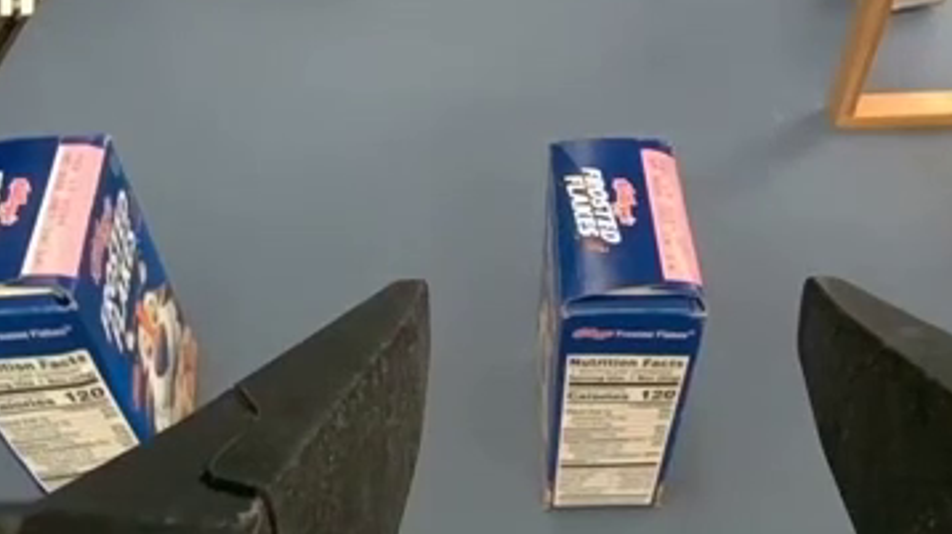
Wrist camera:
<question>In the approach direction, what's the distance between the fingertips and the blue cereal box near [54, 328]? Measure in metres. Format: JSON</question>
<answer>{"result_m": 0.115}</answer>
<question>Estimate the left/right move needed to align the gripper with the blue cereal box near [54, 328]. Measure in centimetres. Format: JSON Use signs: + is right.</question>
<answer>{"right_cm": -15.0}</answer>
